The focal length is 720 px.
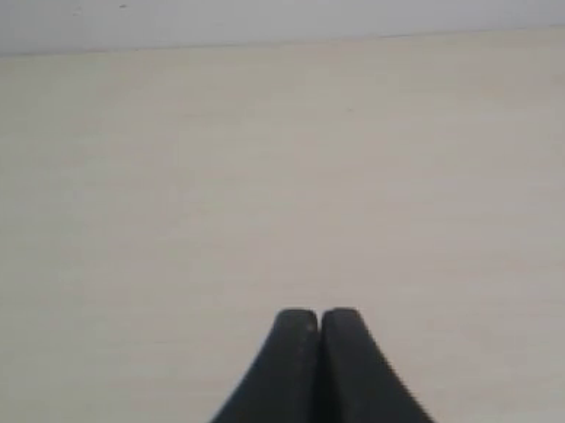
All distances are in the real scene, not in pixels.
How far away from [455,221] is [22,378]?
0.842 feet

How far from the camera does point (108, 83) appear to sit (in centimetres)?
62.0

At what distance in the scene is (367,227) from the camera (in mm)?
442

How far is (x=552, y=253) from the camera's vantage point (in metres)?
0.414

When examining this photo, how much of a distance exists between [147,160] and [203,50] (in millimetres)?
194

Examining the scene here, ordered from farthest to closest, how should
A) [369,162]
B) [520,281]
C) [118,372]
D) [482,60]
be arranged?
[482,60] > [369,162] > [520,281] > [118,372]

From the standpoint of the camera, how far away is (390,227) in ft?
1.445

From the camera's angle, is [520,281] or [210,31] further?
[210,31]

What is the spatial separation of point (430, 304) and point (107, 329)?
0.171 metres

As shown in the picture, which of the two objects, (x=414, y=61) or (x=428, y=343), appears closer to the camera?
(x=428, y=343)

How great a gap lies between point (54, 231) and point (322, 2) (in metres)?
0.336

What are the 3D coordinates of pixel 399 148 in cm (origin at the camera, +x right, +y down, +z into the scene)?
(8.5, -4.5, 51.3)

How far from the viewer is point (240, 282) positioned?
1.340 ft

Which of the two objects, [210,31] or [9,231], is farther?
[210,31]

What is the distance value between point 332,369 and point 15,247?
0.384m

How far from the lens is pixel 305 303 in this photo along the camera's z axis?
0.392m

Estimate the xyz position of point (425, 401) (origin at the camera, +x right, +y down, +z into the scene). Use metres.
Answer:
(0.067, 0.088, 0.337)

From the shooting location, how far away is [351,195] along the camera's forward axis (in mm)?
469

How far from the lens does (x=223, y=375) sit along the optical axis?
357 millimetres

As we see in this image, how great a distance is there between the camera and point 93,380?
1.176 feet

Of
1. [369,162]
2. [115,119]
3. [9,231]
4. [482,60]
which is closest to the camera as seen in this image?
[9,231]

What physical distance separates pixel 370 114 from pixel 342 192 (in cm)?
10.9

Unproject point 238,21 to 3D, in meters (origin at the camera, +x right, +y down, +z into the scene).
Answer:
(-0.042, -0.178, 0.662)
